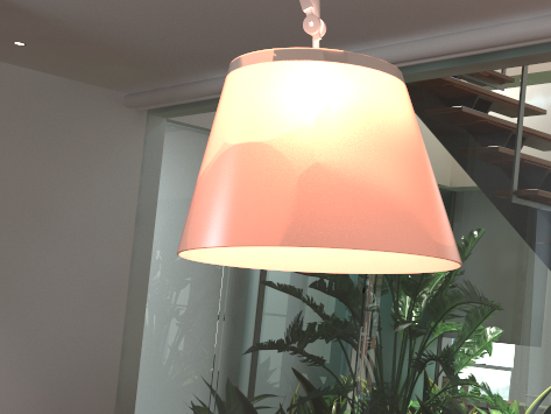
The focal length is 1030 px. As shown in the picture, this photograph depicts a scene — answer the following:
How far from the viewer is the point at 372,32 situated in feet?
12.1

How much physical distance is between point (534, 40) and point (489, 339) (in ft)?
3.21

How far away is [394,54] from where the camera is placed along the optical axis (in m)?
3.75

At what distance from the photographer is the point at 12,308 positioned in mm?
4892

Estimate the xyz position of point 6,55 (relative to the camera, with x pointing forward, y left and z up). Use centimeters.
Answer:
(475, 118, 66)

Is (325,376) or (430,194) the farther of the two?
(325,376)

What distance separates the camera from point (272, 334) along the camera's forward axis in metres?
4.23

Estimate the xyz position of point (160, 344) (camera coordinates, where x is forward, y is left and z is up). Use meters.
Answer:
(4.95, 0.55, -0.66)

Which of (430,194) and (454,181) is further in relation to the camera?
(454,181)

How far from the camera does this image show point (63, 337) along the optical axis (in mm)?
5041

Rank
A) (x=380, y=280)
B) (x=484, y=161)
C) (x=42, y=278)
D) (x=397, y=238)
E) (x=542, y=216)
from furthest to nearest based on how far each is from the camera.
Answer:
(x=42, y=278) → (x=380, y=280) → (x=484, y=161) → (x=542, y=216) → (x=397, y=238)

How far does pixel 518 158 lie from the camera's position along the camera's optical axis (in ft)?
11.0

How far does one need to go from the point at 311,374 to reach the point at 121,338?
153 cm

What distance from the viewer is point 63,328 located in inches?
199

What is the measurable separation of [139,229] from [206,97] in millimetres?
840

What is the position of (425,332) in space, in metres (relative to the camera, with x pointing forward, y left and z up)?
(3.56, -0.52, -0.44)

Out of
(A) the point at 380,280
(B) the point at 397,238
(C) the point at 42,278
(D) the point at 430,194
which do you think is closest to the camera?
(B) the point at 397,238

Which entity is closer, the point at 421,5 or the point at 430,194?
the point at 430,194

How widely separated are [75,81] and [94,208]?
0.61 metres

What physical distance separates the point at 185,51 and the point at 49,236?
1269mm

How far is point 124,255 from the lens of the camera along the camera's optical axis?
17.2ft

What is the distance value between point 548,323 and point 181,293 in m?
2.15

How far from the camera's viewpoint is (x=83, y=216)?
5.12m
